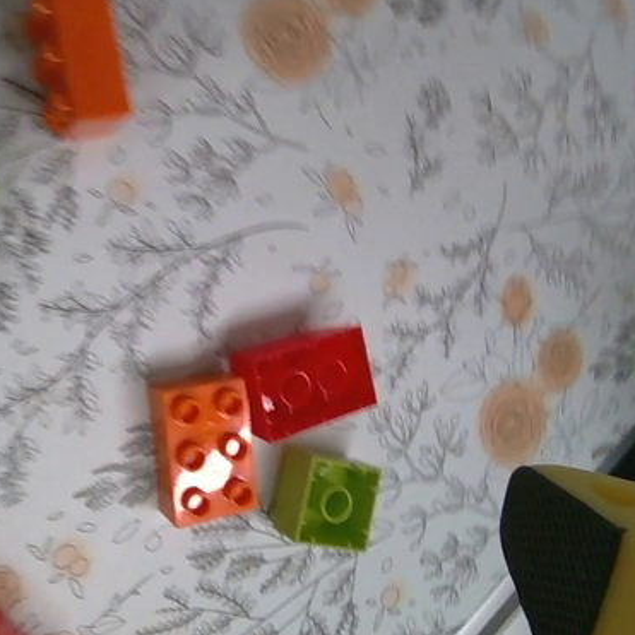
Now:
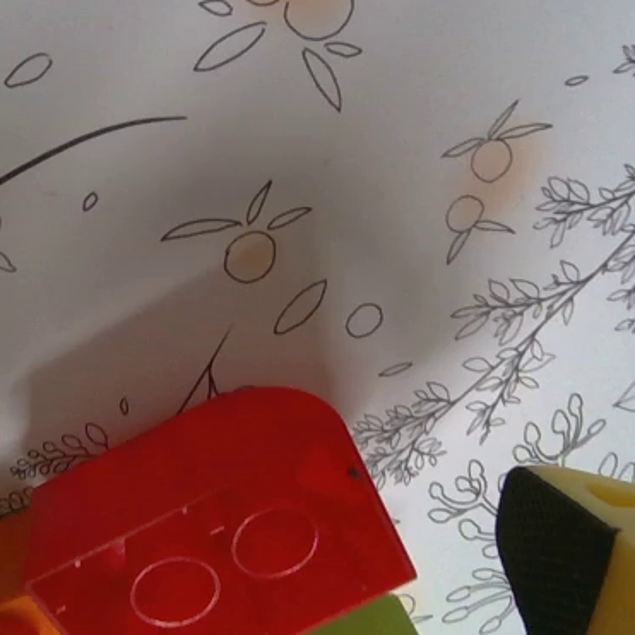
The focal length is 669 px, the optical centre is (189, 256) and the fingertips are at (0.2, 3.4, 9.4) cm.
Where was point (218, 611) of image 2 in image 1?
[308, 400]
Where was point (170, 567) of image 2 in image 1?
[294, 376]
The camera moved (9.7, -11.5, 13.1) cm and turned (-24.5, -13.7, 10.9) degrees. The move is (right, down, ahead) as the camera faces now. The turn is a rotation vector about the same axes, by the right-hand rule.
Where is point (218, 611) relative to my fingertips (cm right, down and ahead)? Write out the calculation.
In image 1: (308, 400)
Lens distortion: small
Without the rotation = (308, 400) rotated by (24.5, 13.7, -10.9) degrees = (486, 65)
Disparity in y = 65 - 611 = -546 px
Pixels from centre = 65 - 256 = -191 px
Depth = (focal length * move down - pixels from centre * move ahead) / disparity = (669 * (-11.5) - (-191) * 13.1) / (-546) = (-7693.5 - (-2502.1)) / (-546) = -5191.4 / (-546) = 9.5 cm
Right of the camera = (x - centre x) * depth / focal length = (218 - 189) * 9.5 / 669 = 0.4 cm
Down from the camera = (y - centre y) * depth / focal length = (611 - 256) * 9.5 / 669 = 5.0 cm
Offset = (right, down, depth) - fingertips = (0.4, 5.0, 9.5) - (0.2, 3.4, 9.4) = (0.2, 1.6, 0.1) cm
Between the fingers? maybe
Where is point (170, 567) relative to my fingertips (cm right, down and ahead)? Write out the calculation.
In image 1: (294, 376)
Lens distortion: small
Without the rotation = (294, 376) rotated by (24.5, 13.7, -10.9) degrees = (468, 42)
Disparity in y = 42 - 567 = -525 px
Pixels from centre = 42 - 256 = -214 px
Depth = (focal length * move down - pixels from centre * move ahead) / disparity = (669 * (-11.5) - (-214) * 13.1) / (-525) = (-7693.5 - (-2803.4)) / (-525) = -4890.1 / (-525) = 9.3 cm
Right of the camera = (x - centre x) * depth / focal length = (170 - 189) * 9.3 / 669 = -0.3 cm
Down from the camera = (y - centre y) * depth / focal length = (567 - 256) * 9.3 / 669 = 4.3 cm
Offset = (right, down, depth) - fingertips = (-0.3, 4.3, 9.3) - (0.2, 3.4, 9.4) = (-0.5, 0.9, -0.1) cm
Between the fingers? yes
